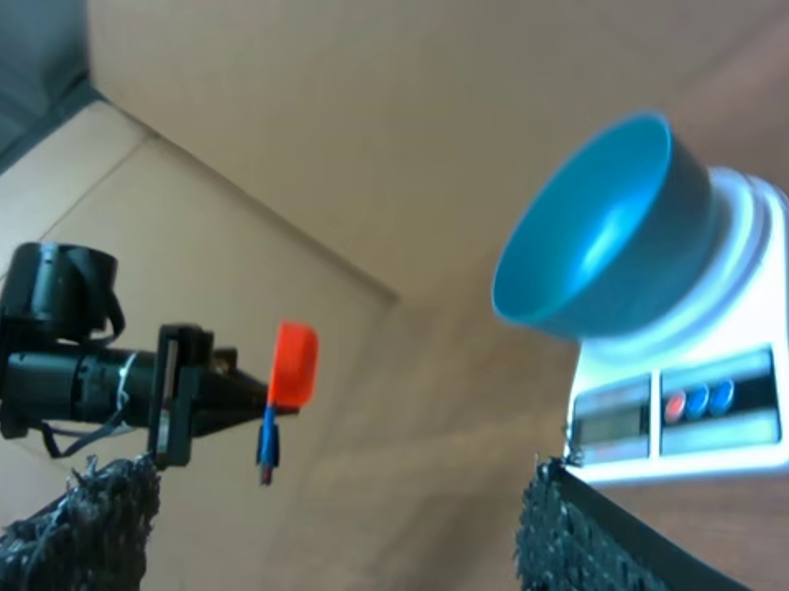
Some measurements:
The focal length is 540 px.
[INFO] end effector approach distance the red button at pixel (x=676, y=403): 18.2 centimeters
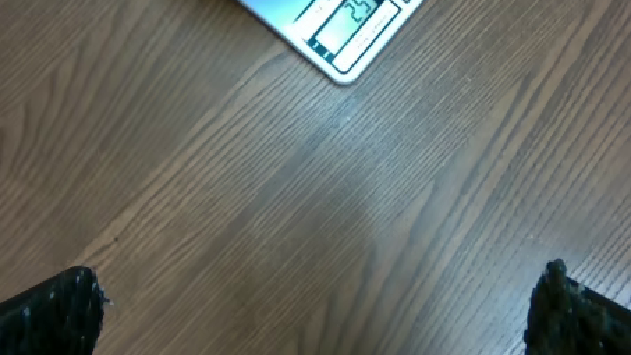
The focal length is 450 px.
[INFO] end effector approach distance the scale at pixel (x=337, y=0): 27.9 centimeters
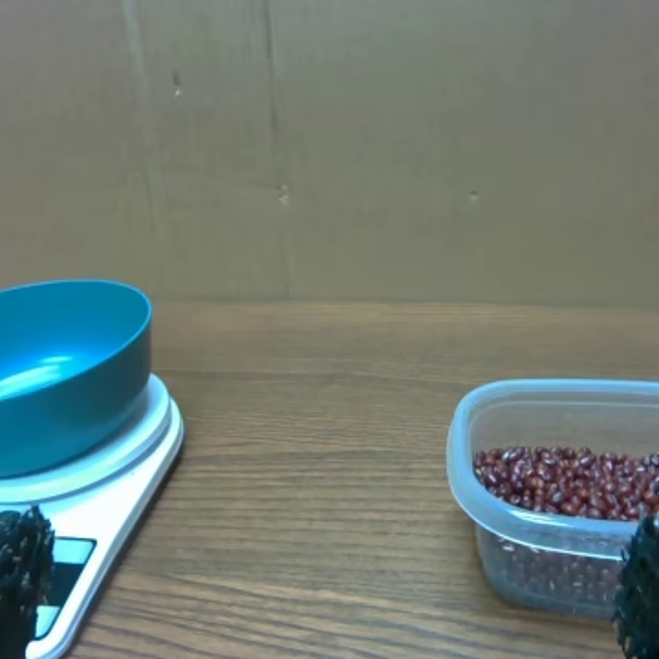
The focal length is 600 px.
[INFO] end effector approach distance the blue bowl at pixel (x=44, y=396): 19.2 centimeters
